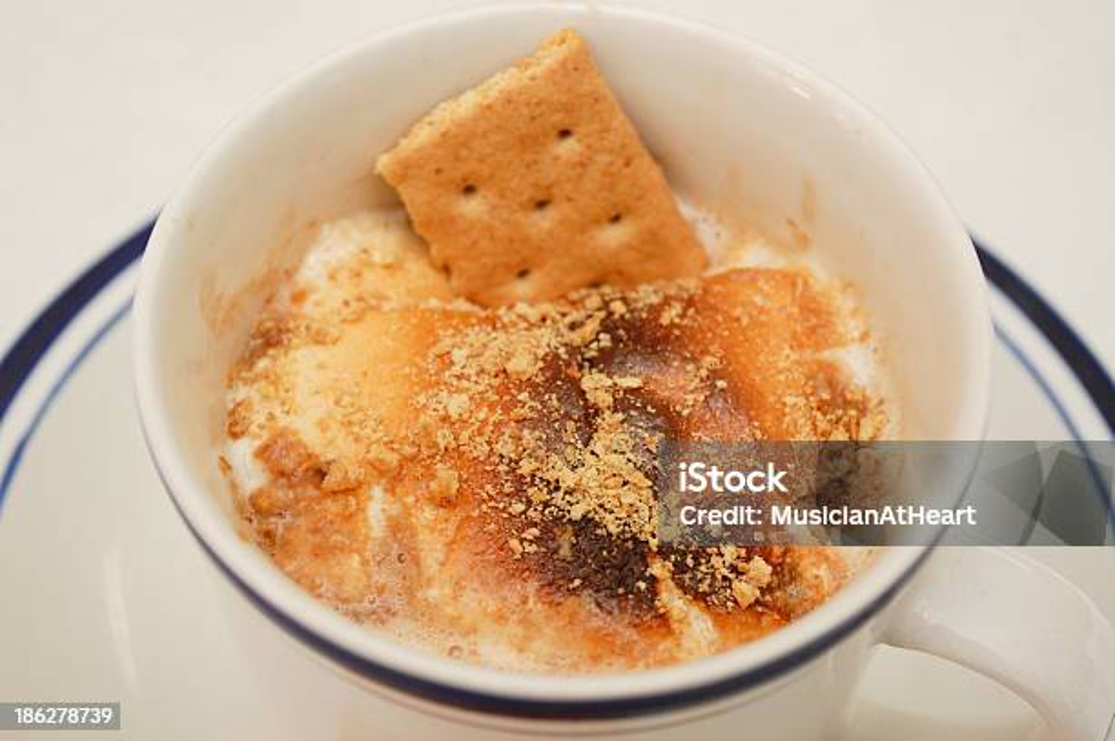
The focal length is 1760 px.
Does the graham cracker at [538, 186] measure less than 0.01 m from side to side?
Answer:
no
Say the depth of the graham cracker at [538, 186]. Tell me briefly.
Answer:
The distance from the camera to the graham cracker at [538, 186] is 20.1 cm.
